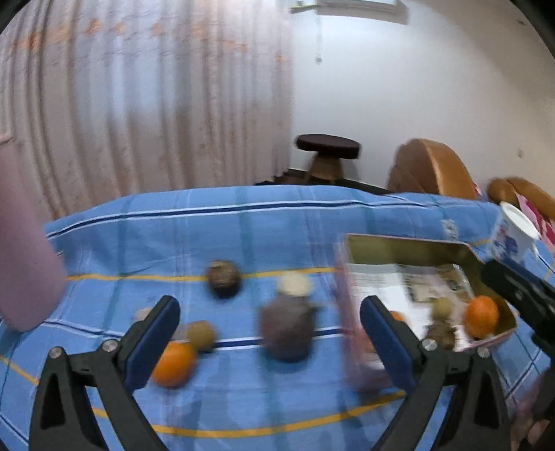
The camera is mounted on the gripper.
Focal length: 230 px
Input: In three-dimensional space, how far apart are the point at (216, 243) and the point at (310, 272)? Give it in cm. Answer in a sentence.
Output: The straight-line distance between the point at (216, 243) and the point at (310, 272) is 11.0 centimeters.
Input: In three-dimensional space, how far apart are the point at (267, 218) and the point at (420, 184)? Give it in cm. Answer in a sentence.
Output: The straight-line distance between the point at (267, 218) and the point at (420, 184) is 135.1 centimeters.
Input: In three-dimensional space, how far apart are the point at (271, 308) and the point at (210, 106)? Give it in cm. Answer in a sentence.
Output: The straight-line distance between the point at (271, 308) and the point at (210, 106) is 131.7 centimeters.
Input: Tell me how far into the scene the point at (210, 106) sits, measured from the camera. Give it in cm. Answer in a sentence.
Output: The depth of the point at (210, 106) is 115.5 centimeters.
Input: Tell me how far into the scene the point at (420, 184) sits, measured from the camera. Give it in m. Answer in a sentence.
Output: The point at (420, 184) has a depth from the camera of 1.208 meters.
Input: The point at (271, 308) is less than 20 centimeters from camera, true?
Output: Yep
